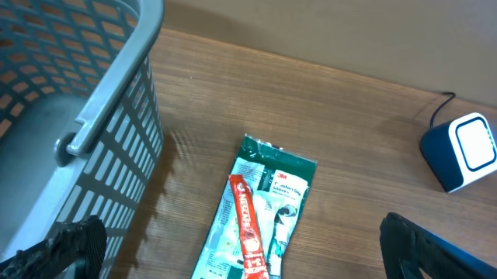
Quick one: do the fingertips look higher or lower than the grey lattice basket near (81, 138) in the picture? In the picture, the fingertips appear lower than the grey lattice basket near (81, 138).
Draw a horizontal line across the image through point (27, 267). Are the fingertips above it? Yes.
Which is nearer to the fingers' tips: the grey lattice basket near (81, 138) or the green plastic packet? If you compare the grey lattice basket and the green plastic packet, the one nearest the gripper jaws is the grey lattice basket.
